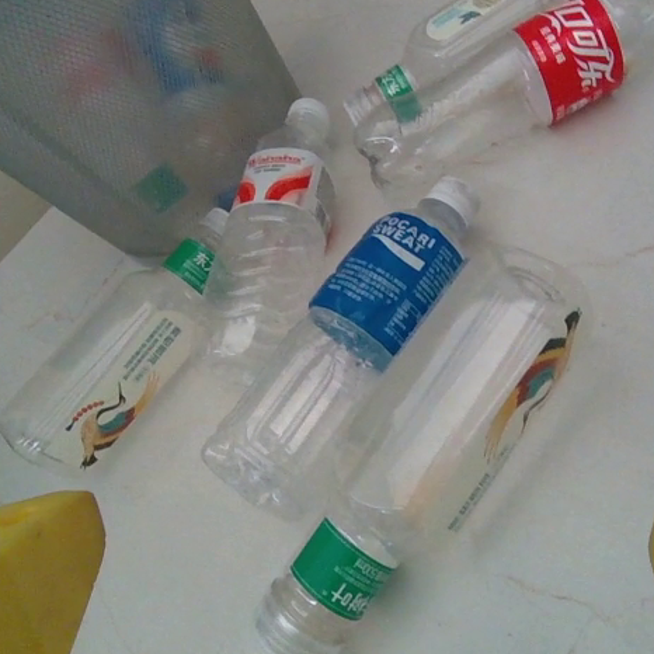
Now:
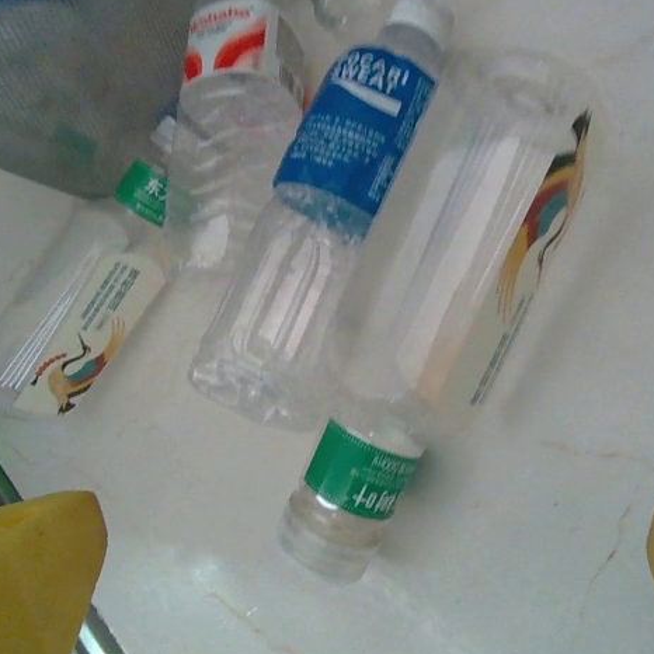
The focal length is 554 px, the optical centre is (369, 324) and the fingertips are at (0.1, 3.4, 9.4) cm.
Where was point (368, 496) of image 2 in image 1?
[344, 594]
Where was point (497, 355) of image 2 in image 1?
[477, 491]
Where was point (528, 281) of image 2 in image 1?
[512, 433]
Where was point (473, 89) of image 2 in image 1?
[494, 269]
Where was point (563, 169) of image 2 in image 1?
[554, 349]
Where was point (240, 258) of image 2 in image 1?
[264, 358]
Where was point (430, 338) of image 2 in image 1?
[423, 466]
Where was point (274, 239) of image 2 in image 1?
[300, 350]
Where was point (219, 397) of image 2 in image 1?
[224, 475]
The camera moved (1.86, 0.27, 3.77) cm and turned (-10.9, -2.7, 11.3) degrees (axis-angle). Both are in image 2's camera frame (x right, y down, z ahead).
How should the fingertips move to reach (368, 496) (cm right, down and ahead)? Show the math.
Match in image 1: (344, 594)
Lens distortion: small
With the camera's turn undone = (344, 594) rotated by (10.9, 2.7, -11.3) degrees = (411, 471)
Shift in x = 411 - 368 = 43 px
Pixels from centre = 411 - 369 = 42 px
Depth = (focal length × move right - pixels from centre × move ahead) / shift = (554 × 1.86 - 42 × 3.77) / 43 = (1030.44 - 158.34) / 43 = 872.1 / 43 = 20.3 cm
Right of the camera = (x - centre x) × depth / focal length = (368 - 369) × 20.3 / 554 = 0.0 cm
Down from the camera = (y - centre y) × depth / focal length = (496 - 324) × 20.3 / 554 = 6.3 cm
From the fingertips = (right, down, depth) - fingertips = (0.0, 6.3, 20.3) - (0.1, 3.4, 9.4) = (-0.1, 2.9, 10.9) cm
If I closed now, would that point be between the fingertips? no
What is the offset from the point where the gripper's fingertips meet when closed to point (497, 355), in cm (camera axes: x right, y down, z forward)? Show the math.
Match in image 1: (477, 491)
Lens distortion: small
With the camera's turn undone = (477, 491) rotated by (10.9, 2.7, -11.3) degrees = (520, 357)
Shift in x = 520 - 497 = 23 px
Pixels from centre = 520 - 369 = 151 px
Depth = (focal length × move right - pixels from centre × move ahead) / shift = (554 × 1.86 - 151 × 3.77) / 23 = (1030.44 - 569.27) / 23 = 461.17 / 23 = 20.1 cm
Right of the camera = (x - centre x) × depth / focal length = (497 - 369) × 20.1 / 554 = 4.6 cm
Down from the camera = (y - centre y) × depth / focal length = (355 - 324) × 20.1 / 554 = 1.1 cm
From the fingertips = (right, down, depth) - fingertips = (4.6, 1.1, 20.1) - (0.1, 3.4, 9.4) = (4.5, -2.3, 10.7) cm
If I closed now, would that point be between the fingertips? no
